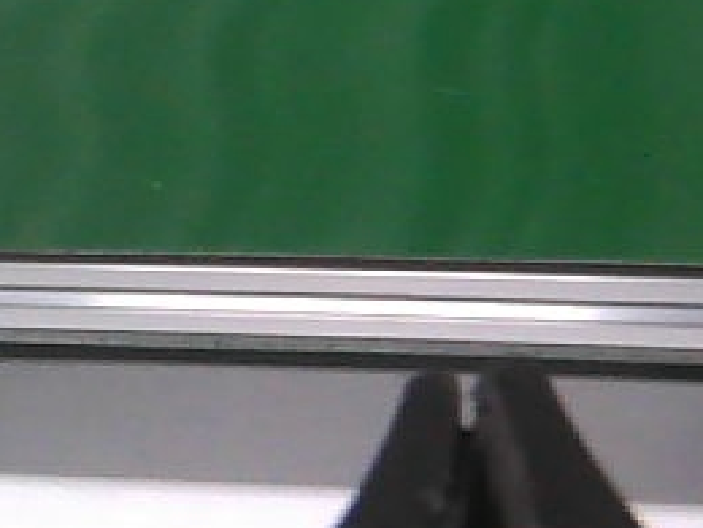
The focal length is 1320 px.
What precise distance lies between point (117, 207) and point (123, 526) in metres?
0.081

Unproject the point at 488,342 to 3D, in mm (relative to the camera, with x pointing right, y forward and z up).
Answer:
(32, 314, -18)

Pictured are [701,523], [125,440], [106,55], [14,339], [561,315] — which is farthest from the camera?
[106,55]

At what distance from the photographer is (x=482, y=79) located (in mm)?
366

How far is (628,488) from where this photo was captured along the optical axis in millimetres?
337

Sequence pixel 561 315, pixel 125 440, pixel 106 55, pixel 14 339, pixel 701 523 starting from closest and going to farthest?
pixel 561 315
pixel 701 523
pixel 14 339
pixel 125 440
pixel 106 55

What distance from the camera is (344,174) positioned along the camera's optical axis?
1.109 ft

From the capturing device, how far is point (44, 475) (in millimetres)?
373

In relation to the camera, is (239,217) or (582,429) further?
(582,429)

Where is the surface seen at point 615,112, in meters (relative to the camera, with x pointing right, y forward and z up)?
(0.070, 0.344, 0.040)

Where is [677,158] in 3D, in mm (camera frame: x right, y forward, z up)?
(81, 323, 26)

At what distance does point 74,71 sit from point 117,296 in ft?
0.324

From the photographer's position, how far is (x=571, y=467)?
0.095m

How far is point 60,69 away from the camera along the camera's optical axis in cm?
40.3

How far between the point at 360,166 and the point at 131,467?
0.340 feet

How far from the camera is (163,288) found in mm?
325

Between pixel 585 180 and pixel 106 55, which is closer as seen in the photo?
pixel 585 180

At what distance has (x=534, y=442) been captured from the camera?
98mm

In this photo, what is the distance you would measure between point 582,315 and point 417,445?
207 mm

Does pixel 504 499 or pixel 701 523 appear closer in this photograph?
pixel 504 499

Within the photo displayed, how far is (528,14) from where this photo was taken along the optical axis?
15.44 inches

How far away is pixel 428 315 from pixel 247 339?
1.84 inches
